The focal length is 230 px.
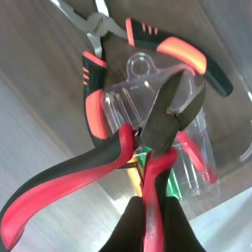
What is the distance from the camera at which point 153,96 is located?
0.605 ft

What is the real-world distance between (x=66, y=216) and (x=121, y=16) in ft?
0.634

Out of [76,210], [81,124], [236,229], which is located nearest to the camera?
[236,229]

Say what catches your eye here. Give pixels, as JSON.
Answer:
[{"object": "cutters", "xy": [80, 183]}]

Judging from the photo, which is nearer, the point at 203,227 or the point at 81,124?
the point at 203,227

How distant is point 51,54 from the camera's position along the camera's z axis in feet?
0.621

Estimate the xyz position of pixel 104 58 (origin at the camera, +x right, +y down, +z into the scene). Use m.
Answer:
(-0.016, -0.051, 0.173)

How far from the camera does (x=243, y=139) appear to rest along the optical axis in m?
0.189

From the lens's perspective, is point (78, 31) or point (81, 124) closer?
point (78, 31)

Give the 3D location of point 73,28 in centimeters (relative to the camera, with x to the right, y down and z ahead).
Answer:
(-4.0, -7.6, 18.0)

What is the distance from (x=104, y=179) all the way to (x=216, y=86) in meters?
0.131

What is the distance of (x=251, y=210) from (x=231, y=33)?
13.5 centimetres

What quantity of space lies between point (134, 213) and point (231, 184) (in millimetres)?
162

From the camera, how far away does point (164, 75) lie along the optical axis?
178 millimetres

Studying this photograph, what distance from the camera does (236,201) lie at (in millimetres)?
175

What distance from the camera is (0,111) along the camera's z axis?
0.210 metres

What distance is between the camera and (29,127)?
211 mm

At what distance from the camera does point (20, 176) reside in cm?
22.9
